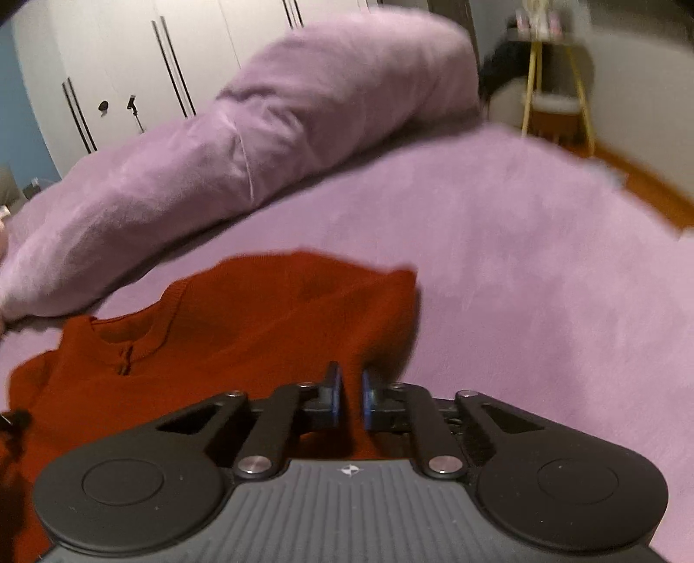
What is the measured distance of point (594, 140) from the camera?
1339mm

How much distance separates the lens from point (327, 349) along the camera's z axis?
0.576 feet

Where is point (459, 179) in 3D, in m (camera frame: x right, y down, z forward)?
(0.117, -0.120, 0.315)

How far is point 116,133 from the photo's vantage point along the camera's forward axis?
1543 millimetres

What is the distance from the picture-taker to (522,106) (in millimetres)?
1506

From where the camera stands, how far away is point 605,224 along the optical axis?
0.687 feet

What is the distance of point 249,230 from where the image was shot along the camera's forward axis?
356 millimetres

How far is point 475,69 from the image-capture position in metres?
0.424

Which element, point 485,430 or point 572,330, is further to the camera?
point 572,330

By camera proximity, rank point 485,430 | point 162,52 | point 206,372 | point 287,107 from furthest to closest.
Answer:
point 162,52
point 287,107
point 206,372
point 485,430

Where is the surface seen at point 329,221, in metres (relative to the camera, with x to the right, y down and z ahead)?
(-0.019, -0.072, 0.318)

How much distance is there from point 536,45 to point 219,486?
2.054 m

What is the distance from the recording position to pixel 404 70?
347mm

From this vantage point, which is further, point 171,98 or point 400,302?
point 171,98

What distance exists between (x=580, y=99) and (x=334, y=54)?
177.2cm

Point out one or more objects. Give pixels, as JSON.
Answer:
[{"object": "yellow-legged stool", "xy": [535, 36]}]

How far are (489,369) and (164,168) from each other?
403 millimetres

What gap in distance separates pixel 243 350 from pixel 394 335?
9.8 centimetres
